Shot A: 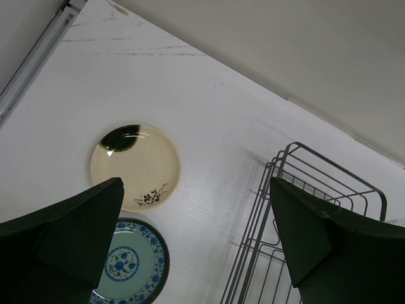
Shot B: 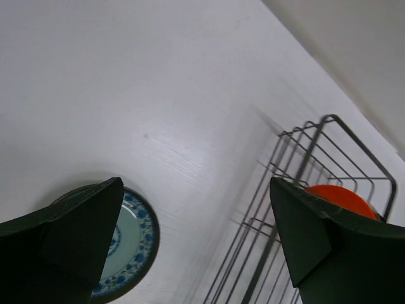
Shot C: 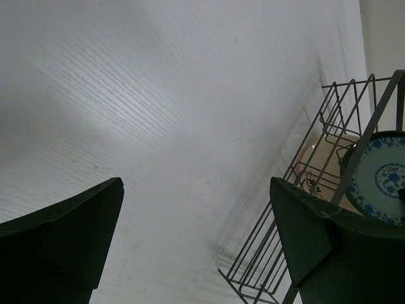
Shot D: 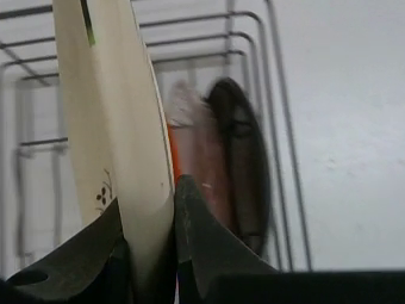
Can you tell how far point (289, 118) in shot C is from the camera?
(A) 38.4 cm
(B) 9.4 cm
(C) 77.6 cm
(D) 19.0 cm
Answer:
A
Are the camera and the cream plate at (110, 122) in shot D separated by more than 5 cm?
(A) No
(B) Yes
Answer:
B
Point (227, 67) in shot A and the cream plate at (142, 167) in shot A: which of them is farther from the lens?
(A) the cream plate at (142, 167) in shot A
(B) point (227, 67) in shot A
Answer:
B
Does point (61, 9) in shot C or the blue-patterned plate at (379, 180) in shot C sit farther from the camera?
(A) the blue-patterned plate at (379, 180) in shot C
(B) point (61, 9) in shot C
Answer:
A
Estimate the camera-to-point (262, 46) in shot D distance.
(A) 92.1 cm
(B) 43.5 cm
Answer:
B
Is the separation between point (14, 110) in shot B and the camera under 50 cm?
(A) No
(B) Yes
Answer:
B
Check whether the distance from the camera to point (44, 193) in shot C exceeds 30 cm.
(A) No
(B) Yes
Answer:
A
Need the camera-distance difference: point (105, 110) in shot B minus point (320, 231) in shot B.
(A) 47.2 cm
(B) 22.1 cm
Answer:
B
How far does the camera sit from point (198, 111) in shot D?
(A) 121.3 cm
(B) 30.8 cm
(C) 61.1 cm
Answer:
B
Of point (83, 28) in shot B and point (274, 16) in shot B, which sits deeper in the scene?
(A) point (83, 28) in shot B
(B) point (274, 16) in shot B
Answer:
B
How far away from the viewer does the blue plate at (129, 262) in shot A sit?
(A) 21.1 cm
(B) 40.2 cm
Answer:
B
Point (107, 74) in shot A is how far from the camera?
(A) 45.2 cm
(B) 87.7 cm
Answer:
A
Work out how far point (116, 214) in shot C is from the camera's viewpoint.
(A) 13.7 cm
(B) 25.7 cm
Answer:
A
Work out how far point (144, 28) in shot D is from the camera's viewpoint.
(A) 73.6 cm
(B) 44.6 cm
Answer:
B
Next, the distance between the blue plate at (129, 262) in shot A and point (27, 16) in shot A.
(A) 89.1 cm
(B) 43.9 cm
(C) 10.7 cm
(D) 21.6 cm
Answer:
B
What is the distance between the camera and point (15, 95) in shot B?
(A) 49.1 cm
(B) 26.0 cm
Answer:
B
